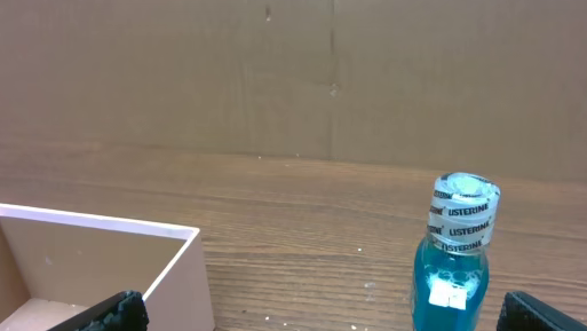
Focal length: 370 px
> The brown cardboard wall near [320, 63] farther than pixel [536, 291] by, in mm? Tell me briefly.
Depth difference is 235 millimetres.
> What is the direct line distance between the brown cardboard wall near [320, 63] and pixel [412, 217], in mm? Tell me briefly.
I'd say 272 millimetres.
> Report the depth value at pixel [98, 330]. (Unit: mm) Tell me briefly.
I'd estimate 79 millimetres.
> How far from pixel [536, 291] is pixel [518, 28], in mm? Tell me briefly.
Somewhere around 350 millimetres.
